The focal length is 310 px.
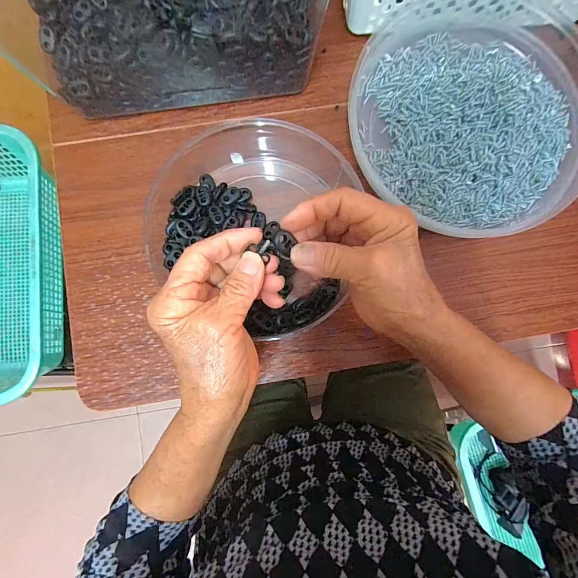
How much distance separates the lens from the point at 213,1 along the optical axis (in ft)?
0.956

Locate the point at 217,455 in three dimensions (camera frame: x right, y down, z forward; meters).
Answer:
(-0.054, 0.126, 0.225)

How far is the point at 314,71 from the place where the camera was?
365 millimetres

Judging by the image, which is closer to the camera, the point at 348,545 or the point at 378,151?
the point at 348,545

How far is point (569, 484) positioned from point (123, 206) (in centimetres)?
45.8

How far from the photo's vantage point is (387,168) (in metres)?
0.314

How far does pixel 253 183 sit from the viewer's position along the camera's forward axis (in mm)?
338

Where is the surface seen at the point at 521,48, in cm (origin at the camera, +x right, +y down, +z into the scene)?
(24.5, -25.2, 33.4)

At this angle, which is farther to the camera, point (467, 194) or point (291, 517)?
point (467, 194)

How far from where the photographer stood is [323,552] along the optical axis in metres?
0.210

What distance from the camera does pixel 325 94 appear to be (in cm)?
36.1

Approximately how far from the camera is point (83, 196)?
0.332 metres

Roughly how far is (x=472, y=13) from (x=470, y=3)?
0.011 meters

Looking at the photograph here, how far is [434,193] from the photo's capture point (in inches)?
12.01

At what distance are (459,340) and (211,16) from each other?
1.110 feet

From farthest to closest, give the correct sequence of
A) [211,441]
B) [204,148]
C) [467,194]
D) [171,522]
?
[204,148] → [467,194] → [171,522] → [211,441]

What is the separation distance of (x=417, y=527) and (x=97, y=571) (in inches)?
9.40

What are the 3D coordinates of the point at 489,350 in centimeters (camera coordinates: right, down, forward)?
(14.6, 4.5, 21.8)

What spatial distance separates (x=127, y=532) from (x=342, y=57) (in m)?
0.502

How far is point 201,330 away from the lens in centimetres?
18.0

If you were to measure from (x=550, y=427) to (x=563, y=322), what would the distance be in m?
0.157

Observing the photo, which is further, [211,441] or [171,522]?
[171,522]

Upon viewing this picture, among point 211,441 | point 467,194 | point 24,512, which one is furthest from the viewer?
point 24,512
